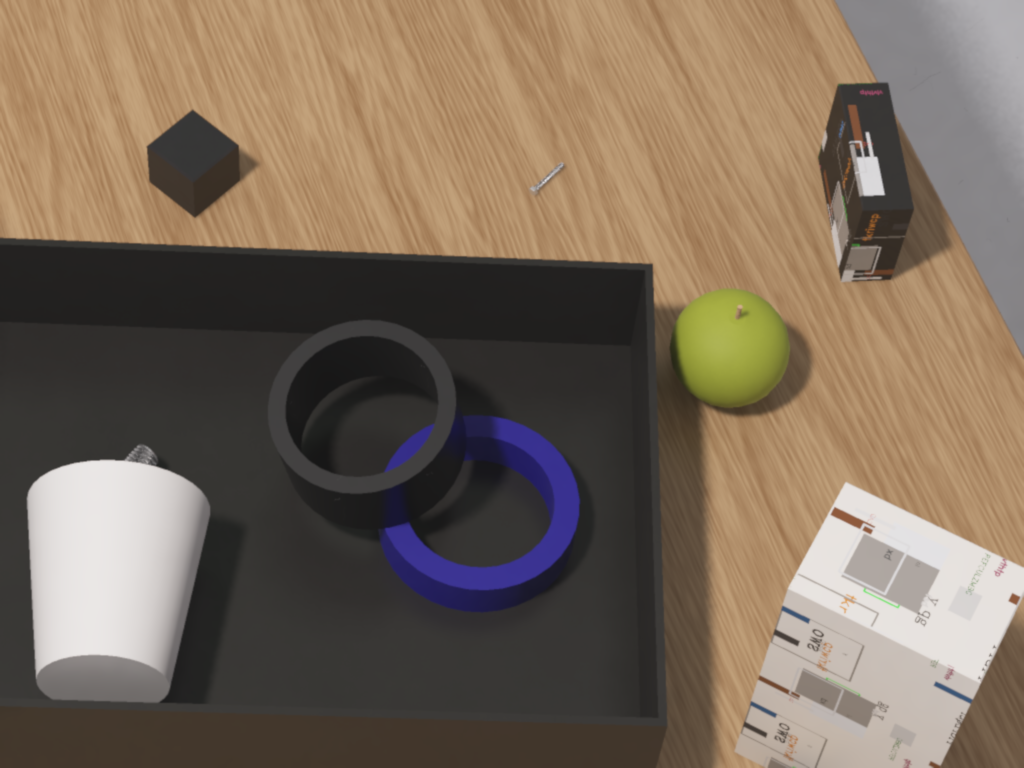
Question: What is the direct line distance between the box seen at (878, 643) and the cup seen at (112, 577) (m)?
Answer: 0.36 m

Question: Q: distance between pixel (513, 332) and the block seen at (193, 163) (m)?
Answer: 0.20 m

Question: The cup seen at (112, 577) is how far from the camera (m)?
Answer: 1.27 m

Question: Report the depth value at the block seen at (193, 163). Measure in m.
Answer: 1.46 m

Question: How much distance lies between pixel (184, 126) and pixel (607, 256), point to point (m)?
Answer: 0.24 m

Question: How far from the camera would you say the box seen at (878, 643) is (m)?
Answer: 1.19 m

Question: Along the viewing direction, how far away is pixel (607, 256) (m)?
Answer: 1.49 m

